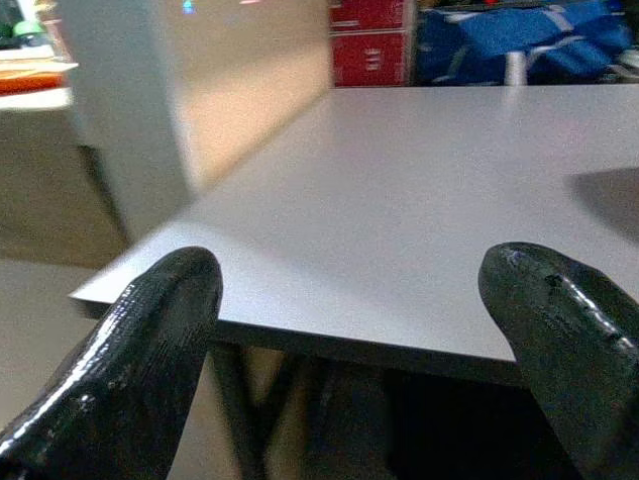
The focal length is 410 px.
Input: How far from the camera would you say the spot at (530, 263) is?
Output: 81 mm.
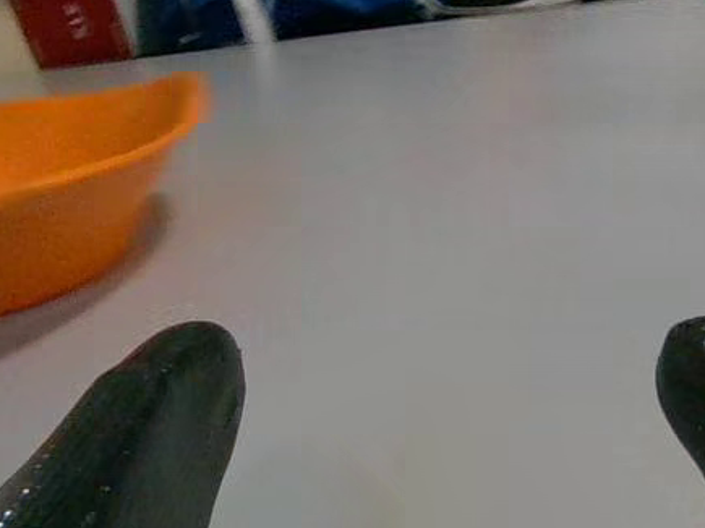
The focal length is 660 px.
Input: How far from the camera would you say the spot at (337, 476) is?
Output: 153 mm.
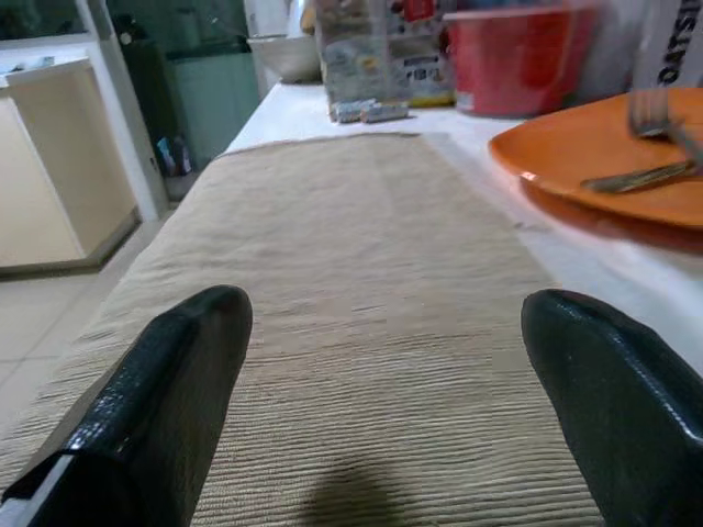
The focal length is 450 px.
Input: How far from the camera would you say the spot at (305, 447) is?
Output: 114 mm.
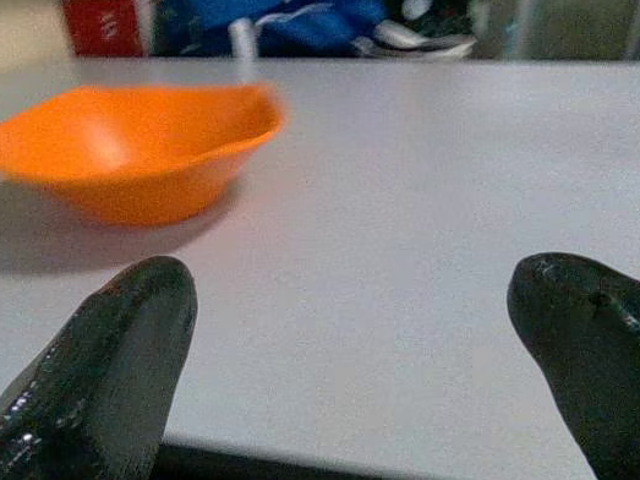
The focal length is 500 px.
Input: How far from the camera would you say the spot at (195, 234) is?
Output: 304 mm.
